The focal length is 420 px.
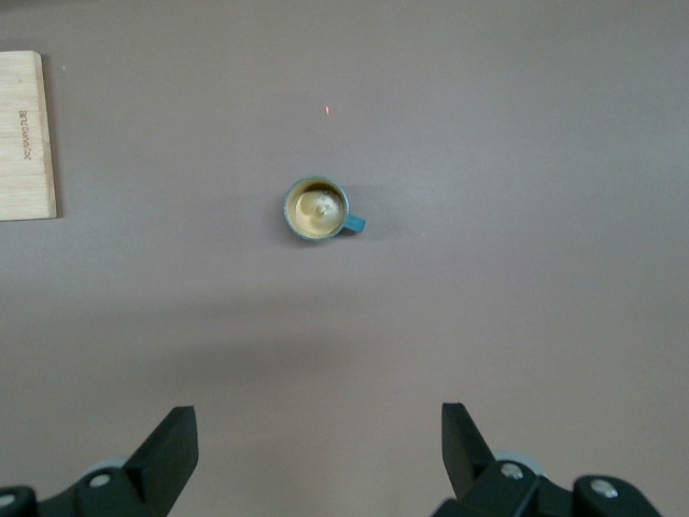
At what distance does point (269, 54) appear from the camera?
613mm

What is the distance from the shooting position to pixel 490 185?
62.6 cm

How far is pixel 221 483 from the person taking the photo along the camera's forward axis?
0.66 metres

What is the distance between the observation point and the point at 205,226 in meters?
0.63

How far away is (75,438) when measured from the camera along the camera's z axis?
2.151 ft

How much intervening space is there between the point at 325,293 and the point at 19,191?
1.557ft

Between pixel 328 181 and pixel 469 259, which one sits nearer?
pixel 328 181

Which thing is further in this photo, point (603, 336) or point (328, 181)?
point (603, 336)

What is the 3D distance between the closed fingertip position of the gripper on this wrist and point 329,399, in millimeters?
510

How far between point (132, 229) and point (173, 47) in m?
0.28

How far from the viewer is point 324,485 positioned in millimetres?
660

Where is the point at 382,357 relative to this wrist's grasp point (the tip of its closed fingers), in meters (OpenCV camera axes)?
(0.066, 0.090, 0.481)

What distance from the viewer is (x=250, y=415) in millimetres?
651

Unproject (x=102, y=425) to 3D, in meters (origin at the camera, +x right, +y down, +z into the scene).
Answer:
(-0.387, 0.263, 0.654)

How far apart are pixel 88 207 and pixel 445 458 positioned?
0.66 metres

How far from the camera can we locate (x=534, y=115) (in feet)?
2.02

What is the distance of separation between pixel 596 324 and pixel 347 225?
0.42 metres

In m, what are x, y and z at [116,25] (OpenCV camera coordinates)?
(-0.341, -0.348, 0.611)

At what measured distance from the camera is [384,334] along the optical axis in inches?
25.28

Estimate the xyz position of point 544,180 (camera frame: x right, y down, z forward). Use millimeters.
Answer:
(297, -120, 624)

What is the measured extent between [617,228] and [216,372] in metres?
0.65

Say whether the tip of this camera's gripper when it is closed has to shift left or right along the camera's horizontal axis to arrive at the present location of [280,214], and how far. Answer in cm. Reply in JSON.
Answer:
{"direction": "left", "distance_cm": 9.0}

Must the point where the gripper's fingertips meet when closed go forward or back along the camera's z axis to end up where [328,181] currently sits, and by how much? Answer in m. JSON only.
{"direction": "forward", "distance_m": 0.418}

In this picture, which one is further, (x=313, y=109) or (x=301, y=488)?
(x=301, y=488)

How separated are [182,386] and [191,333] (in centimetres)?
8.6
